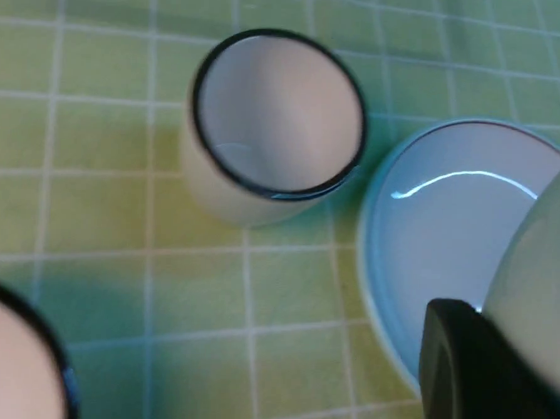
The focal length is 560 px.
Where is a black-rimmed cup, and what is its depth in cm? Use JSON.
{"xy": [276, 119], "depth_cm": 25.7}
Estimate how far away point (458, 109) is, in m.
0.356
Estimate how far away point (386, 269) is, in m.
0.280
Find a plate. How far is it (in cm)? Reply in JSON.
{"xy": [443, 219], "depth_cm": 31.5}
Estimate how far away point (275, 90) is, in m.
0.251
